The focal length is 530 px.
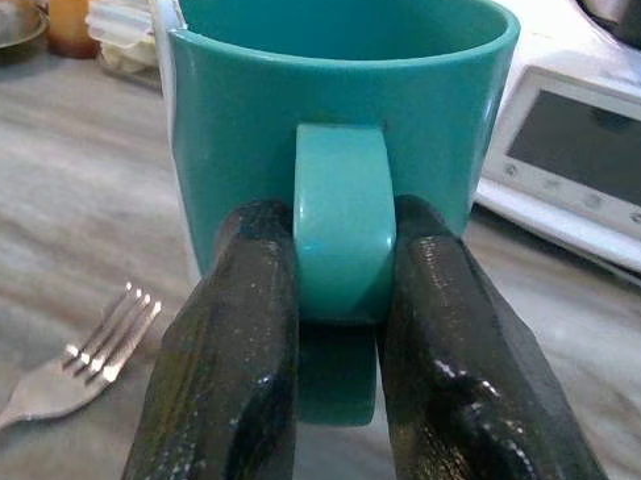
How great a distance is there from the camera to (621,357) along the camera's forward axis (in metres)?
0.27

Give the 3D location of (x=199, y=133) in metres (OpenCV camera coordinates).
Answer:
(-0.025, -0.022, 0.108)

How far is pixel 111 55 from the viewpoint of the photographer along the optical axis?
448mm

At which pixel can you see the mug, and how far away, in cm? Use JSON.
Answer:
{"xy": [329, 80], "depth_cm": 8.9}

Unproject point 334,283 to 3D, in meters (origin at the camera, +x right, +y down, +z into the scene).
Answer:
(0.002, 0.006, 0.075)

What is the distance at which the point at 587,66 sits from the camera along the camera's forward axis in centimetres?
35.1

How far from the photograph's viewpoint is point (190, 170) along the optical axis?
4.65 inches

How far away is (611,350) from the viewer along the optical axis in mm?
276

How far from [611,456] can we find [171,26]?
227 mm

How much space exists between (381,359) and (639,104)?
1.091 feet

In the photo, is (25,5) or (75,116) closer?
(75,116)

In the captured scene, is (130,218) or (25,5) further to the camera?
(25,5)

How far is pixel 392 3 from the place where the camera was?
0.16 meters

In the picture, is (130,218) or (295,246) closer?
(295,246)

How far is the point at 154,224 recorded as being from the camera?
0.29 metres

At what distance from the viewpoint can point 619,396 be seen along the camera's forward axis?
0.25m

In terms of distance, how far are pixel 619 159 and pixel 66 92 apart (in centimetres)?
41.3

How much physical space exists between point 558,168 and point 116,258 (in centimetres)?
26.9
